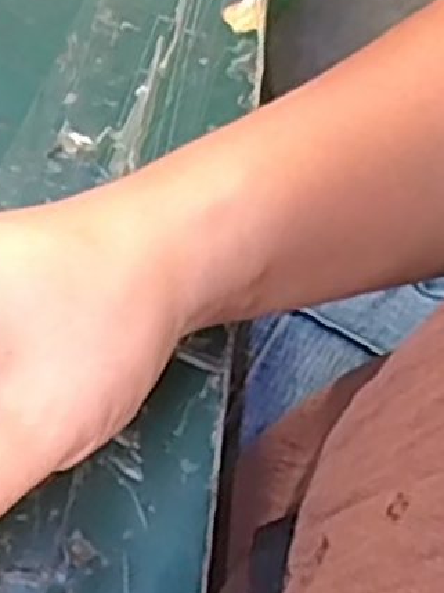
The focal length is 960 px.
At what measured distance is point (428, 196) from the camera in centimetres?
28.7

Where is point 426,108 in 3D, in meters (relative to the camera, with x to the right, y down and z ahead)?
(0.058, -0.054, 0.279)

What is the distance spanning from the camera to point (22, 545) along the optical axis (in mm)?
278

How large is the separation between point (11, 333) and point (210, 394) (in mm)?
106

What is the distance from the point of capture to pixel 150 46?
1.104 feet

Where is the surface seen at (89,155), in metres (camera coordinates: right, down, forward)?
(-0.044, -0.047, 0.319)

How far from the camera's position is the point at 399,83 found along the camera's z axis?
28.1 cm

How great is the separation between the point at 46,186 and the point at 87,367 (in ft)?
0.39

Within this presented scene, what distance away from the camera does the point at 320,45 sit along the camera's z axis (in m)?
1.20

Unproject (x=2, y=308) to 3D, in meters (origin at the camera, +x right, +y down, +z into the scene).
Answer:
(-0.047, 0.003, 0.205)

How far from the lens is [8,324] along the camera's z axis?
0.20 m

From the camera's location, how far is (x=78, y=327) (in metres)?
0.21

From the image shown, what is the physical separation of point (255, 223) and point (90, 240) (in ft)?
0.15

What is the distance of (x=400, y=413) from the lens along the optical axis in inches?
9.15

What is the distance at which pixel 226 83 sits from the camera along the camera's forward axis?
336 mm

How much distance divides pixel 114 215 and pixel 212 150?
0.04 metres

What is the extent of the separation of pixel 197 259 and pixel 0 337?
0.05m
